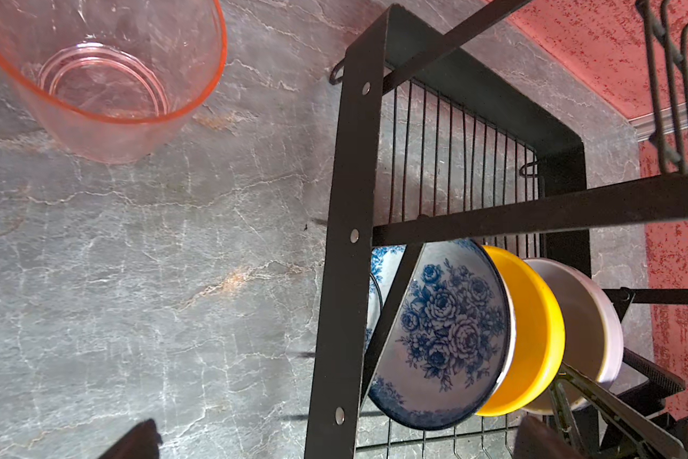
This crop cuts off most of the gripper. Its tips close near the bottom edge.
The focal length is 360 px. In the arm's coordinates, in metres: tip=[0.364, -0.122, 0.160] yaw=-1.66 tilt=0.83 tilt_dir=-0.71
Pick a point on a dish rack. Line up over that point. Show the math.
Dish rack: pixel (456, 161)
Spot straight below the gripper: (198, 364)
Gap right in the picture: about 0.241 m
Gap up in the picture: about 0.167 m
Picture right, in the arm's axes = (cos(yaw), sin(yaw)) = (cos(-1.66), sin(-1.66)) = (-0.089, -0.996)
Picture up, in the arm's axes = (-sin(yaw), cos(yaw)) = (0.996, -0.089)
Move = gap right * picture right + gap up * picture up = 0.241 * (-0.089, -0.996) + 0.167 * (0.996, -0.089) = (0.145, -0.255) m
Target = tip + move = (0.364, -0.122) + (0.145, -0.255) = (0.509, -0.377) m
Distance to move = sqrt(0.145^2 + (-0.255)^2) = 0.293 m
Lined up before the move (within 0.02 m)? 0.293 >= 0.02, so no
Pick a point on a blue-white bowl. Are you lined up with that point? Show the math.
Blue-white bowl: pixel (445, 359)
Spot straight below the gripper: (198, 364)
Gap right in the picture: about 0.141 m
Gap up in the picture: about 0.000 m
Picture right, in the arm's axes = (cos(yaw), sin(yaw)) = (cos(-1.66), sin(-1.66)) = (-0.089, -0.996)
Picture up, in the arm's axes = (-sin(yaw), cos(yaw)) = (0.996, -0.089)
Move = gap right * picture right + gap up * picture up = 0.141 * (-0.089, -0.996) + 0.000 * (0.996, -0.089) = (-0.013, -0.140) m
Target = tip + move = (0.364, -0.122) + (-0.013, -0.140) = (0.351, -0.262) m
Distance to move = sqrt((-0.013)^2 + (-0.140)^2) = 0.141 m
Lined up (within 0.02 m)? 0.141 >= 0.02, so no
